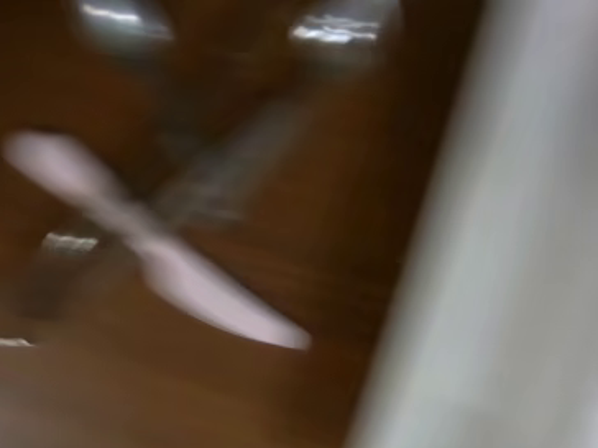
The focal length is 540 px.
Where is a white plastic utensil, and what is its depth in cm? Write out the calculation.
Position in the image: (55, 161)
Edge pixels: (17, 133), (266, 342)
Span in the image = √((266 - 17)² + (342 - 133)²) = 325 px
Real span ≈ 17.9 cm
Distance from the camera = focal length × real span / span in the image = 540 × 17.9 / 325 = 29.7 cm
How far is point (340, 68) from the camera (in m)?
0.28
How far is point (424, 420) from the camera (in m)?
0.28
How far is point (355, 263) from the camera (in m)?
0.28
